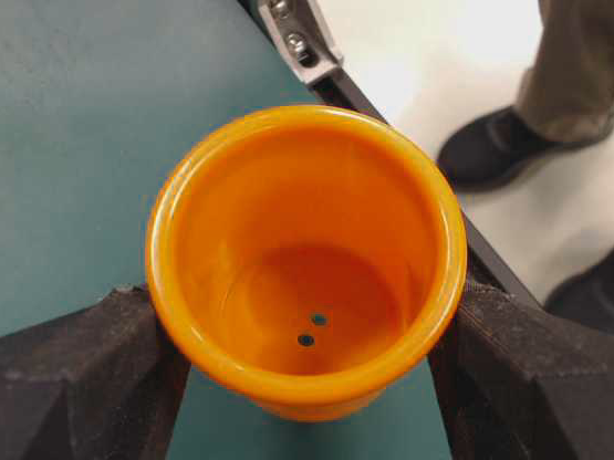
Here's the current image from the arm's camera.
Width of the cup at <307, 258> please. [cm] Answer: Roughly 5.5 cm
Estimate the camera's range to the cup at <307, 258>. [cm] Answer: Roughly 16.3 cm
